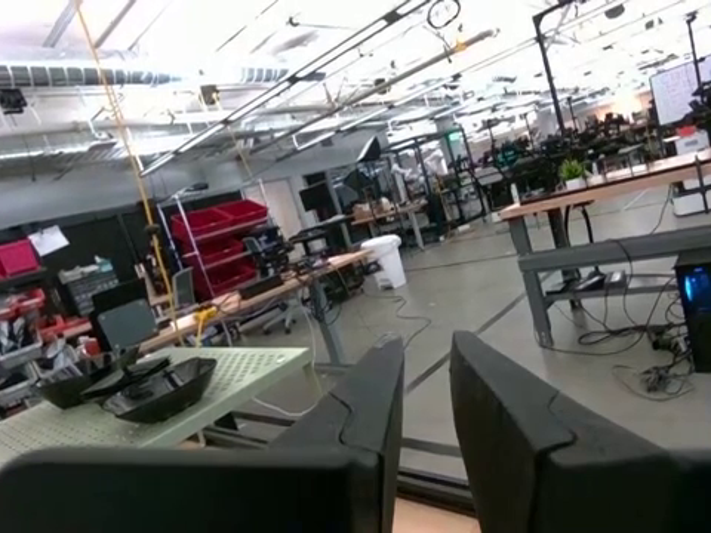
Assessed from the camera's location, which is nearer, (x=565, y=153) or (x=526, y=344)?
(x=565, y=153)

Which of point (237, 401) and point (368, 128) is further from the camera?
point (368, 128)

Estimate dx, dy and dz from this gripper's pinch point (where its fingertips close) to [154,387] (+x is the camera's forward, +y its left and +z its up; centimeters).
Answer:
(29.6, 18.2, -8.1)

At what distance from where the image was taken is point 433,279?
16.835 ft

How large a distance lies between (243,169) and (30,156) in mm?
1823

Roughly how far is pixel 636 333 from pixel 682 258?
68.6 centimetres

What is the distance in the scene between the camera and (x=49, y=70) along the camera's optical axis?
3321mm

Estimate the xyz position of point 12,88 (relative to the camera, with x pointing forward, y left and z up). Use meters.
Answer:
(3.384, 2.360, 1.230)

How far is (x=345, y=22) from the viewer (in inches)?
163.88

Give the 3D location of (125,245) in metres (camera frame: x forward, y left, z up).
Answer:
(4.648, 2.189, 0.204)

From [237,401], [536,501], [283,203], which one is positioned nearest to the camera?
[536,501]

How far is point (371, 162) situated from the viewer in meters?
5.093

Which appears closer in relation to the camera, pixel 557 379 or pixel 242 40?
pixel 557 379

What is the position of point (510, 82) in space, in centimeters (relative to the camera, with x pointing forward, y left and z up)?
(485.4, -159.4, 189.4)

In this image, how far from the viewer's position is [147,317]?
2277mm

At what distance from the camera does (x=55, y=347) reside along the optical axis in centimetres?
204.7

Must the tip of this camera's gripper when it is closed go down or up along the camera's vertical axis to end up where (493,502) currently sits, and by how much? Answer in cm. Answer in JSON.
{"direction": "down", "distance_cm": 1.9}

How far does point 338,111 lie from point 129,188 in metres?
2.206

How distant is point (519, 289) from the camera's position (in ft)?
12.876

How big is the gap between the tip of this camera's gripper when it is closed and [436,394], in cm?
258.9

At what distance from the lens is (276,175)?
16.595 ft

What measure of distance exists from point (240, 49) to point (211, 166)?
1220mm

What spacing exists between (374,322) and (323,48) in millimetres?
2629

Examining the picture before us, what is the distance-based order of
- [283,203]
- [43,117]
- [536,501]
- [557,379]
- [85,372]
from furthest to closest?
[283,203]
[43,117]
[557,379]
[85,372]
[536,501]

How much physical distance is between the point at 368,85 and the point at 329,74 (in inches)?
17.39

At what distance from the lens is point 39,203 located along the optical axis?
14.376 feet

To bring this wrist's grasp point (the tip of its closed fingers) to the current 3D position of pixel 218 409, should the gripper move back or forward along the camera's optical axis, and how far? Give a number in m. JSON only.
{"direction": "forward", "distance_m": 0.278}
